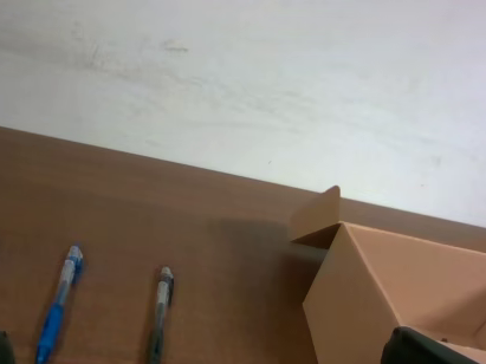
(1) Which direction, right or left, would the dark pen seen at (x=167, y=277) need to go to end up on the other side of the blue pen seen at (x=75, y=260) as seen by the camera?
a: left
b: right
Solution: a: left
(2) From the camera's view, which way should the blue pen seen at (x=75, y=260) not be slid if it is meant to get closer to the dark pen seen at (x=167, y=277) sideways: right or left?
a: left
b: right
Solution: a: left
